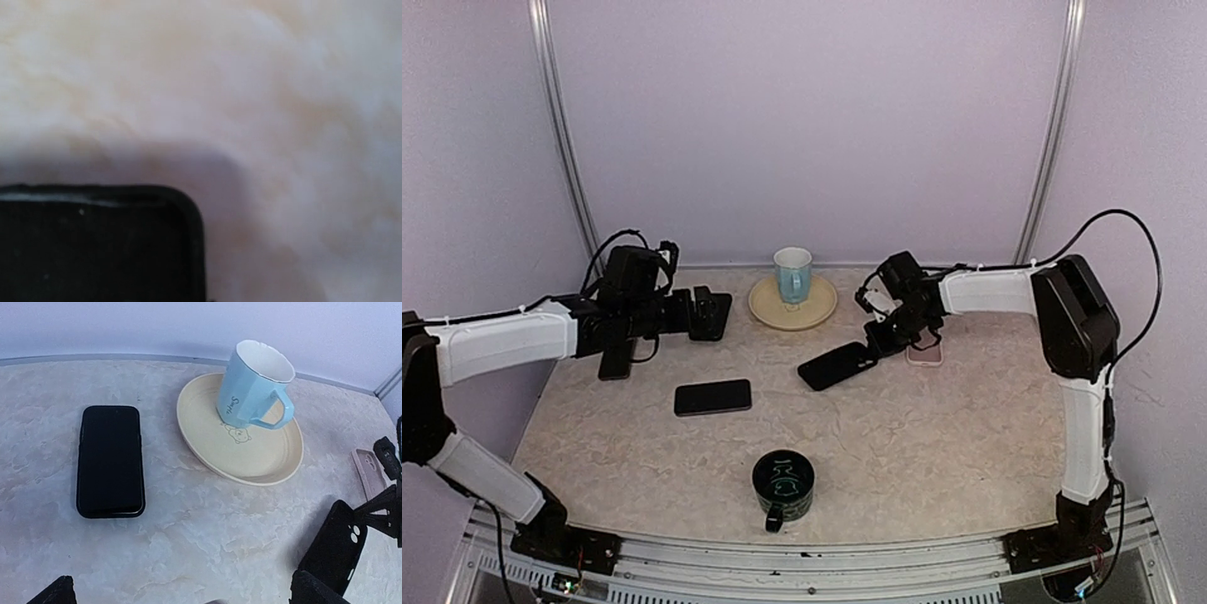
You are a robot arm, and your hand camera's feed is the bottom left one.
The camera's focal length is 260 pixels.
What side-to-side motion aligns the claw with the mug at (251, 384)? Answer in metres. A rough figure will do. 0.08 metres to the right
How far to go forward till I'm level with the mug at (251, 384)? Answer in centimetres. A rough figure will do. about 23 centimetres
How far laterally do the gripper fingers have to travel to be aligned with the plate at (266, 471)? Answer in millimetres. 120 millimetres to the right
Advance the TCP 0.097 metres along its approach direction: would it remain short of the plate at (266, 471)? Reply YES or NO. YES
